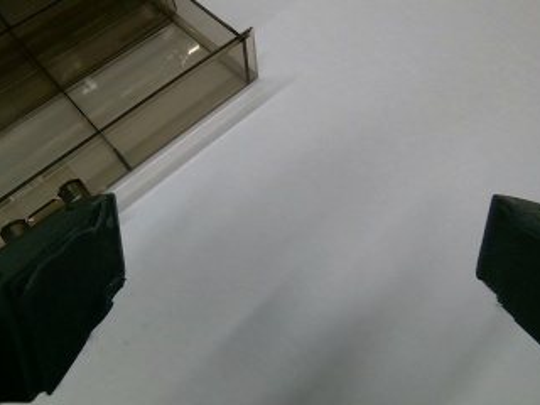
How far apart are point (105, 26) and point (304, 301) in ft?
0.626

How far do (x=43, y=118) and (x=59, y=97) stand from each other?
1.5cm

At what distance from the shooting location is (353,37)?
19.5cm

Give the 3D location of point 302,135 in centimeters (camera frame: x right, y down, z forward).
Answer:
(1.5, -3.1, 17.1)

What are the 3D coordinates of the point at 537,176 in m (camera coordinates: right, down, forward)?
(0.111, -0.011, 0.149)

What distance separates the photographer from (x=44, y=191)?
16.7 centimetres

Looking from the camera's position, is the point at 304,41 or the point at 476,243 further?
the point at 304,41

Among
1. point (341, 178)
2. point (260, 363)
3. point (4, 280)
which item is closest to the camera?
point (4, 280)

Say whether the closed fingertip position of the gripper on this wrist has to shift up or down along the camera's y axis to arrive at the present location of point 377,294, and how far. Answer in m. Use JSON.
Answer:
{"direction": "down", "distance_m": 0.027}

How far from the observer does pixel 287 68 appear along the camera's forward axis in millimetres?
190

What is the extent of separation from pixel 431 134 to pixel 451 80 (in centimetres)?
3.4

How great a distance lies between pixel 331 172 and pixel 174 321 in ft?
0.291

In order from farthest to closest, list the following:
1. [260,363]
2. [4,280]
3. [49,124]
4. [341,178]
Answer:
[49,124] → [341,178] → [260,363] → [4,280]

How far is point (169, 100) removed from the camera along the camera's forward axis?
18.6cm

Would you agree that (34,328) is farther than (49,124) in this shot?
No

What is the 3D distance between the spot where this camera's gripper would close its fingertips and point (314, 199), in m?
0.045

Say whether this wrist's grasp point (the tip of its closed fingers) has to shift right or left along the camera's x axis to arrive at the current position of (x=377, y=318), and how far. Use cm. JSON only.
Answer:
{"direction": "right", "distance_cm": 2.9}

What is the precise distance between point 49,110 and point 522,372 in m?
0.234

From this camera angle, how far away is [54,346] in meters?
0.065

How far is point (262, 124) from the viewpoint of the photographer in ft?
0.577

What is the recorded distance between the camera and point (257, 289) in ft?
0.465

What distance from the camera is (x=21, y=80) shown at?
198 mm

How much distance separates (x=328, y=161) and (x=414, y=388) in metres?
0.094

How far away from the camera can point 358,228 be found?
149 millimetres

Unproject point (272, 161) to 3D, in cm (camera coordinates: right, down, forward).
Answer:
(0.1, -1.9, 16.6)

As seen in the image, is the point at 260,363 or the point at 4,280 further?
the point at 260,363

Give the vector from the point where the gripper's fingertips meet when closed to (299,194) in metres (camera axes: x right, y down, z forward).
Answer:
(0.002, -0.011, 0.045)
